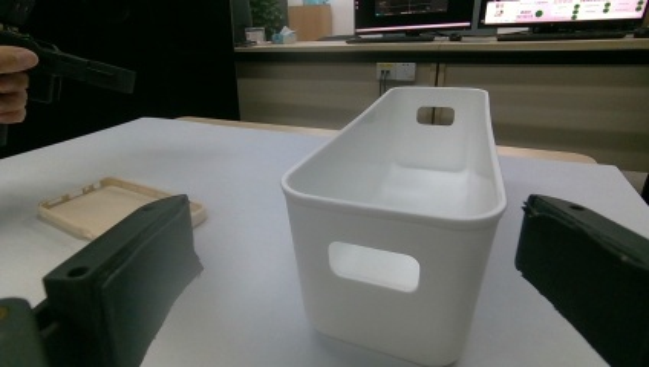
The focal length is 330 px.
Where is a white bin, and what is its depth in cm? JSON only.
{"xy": [395, 193], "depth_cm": 34.1}
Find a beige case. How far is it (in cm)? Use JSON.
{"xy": [89, 210], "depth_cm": 34.6}
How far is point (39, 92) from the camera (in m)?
0.321
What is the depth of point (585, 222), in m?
0.070
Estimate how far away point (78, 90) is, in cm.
134.0
